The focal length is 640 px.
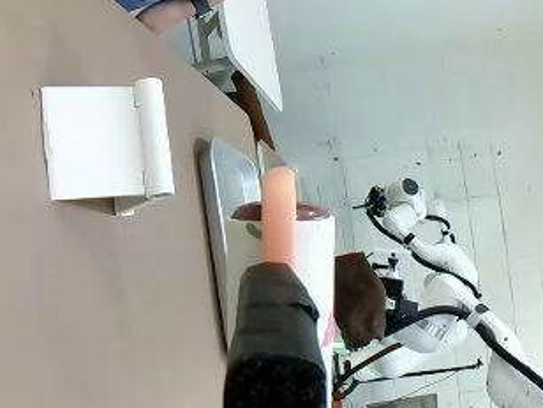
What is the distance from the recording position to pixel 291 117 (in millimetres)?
4193

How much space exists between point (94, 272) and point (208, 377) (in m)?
0.33

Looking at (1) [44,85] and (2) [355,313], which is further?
(2) [355,313]

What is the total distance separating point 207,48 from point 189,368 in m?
1.09

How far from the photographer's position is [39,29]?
545mm

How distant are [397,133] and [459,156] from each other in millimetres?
413

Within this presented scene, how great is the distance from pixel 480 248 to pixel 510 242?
192 mm

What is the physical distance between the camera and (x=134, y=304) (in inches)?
25.67

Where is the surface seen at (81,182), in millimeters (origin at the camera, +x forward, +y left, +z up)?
(536, 162, 20)

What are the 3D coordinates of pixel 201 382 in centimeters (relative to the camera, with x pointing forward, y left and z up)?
(81.4, 9.1, -23.3)

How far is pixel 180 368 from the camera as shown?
2.452ft

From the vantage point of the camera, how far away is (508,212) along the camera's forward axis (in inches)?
149.21

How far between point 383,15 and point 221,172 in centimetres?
285.8

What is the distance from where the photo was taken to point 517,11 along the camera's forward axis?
11.309ft

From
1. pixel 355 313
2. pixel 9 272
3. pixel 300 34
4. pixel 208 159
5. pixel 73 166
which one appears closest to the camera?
pixel 9 272

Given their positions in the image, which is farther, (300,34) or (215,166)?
(300,34)

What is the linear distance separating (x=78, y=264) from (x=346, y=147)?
11.890 ft

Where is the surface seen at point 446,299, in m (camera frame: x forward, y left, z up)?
(1.280, -0.363, -0.189)

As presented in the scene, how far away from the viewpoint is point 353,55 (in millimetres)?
4082

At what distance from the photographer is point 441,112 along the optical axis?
392.7cm

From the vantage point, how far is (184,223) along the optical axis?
857 mm

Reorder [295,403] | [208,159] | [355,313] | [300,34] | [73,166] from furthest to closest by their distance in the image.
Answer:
[300,34], [355,313], [208,159], [73,166], [295,403]
